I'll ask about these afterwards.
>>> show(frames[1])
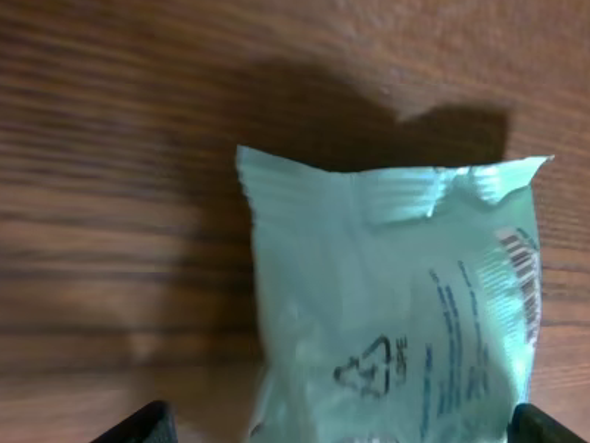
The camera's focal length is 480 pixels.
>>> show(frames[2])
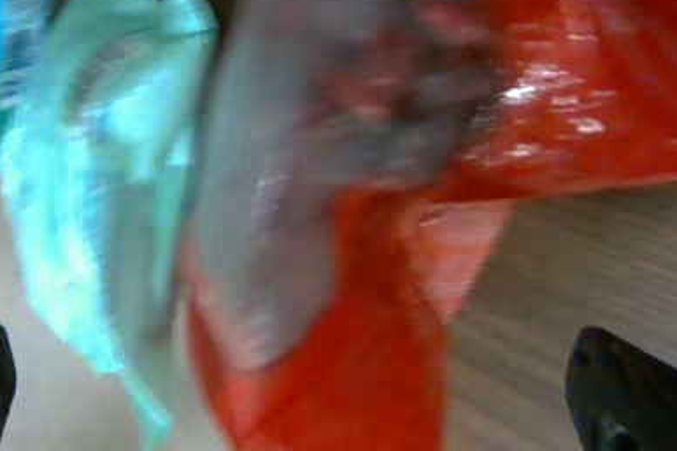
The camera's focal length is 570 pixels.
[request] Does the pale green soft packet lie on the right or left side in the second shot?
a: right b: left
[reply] b
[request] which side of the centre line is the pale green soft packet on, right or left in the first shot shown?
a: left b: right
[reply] b
